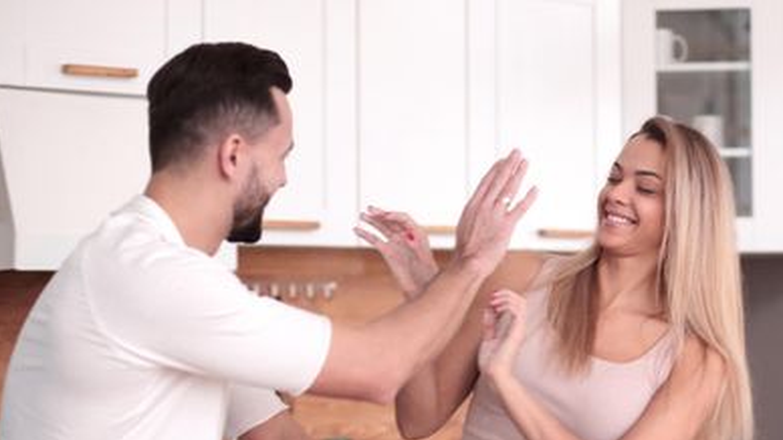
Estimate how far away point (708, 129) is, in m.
5.168
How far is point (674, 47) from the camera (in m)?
5.129
